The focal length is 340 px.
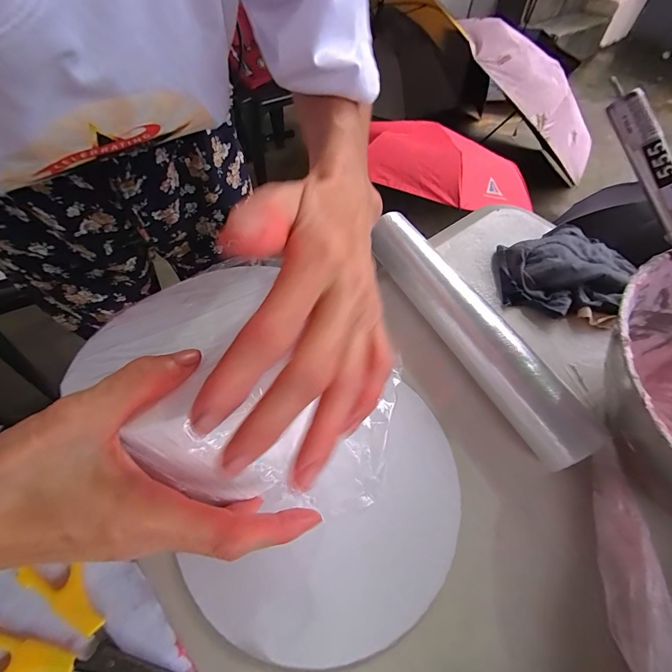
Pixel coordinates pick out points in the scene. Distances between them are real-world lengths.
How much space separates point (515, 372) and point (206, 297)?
0.747 feet

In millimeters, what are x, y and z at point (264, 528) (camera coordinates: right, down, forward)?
(-32, 86, 150)

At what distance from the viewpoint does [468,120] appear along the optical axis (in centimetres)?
188.6

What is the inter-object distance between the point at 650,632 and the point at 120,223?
21.62 inches

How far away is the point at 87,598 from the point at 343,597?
0.496 ft

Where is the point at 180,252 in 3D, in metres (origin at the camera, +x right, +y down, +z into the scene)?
(-0.224, -0.121, 0.489)

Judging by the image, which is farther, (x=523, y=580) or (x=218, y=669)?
(x=523, y=580)

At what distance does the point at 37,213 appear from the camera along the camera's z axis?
33.1cm

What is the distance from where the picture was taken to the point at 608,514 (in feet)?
0.724

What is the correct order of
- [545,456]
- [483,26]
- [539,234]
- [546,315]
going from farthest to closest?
[483,26] > [539,234] > [546,315] > [545,456]

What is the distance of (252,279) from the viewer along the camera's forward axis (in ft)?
0.796

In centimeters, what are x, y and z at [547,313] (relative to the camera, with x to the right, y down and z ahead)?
(19.6, -2.1, 31.4)

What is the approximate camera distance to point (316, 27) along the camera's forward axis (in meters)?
0.196

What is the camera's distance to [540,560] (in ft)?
0.710

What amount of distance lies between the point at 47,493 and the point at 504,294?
1.164 ft

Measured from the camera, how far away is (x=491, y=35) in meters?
1.291

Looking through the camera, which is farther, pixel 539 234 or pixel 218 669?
pixel 539 234

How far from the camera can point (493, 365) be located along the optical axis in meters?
0.258

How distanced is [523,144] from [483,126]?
30.0 centimetres

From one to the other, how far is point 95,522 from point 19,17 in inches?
7.75

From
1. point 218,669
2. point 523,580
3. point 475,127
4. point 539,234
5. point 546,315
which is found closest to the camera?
point 218,669

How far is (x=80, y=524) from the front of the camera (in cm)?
12.8
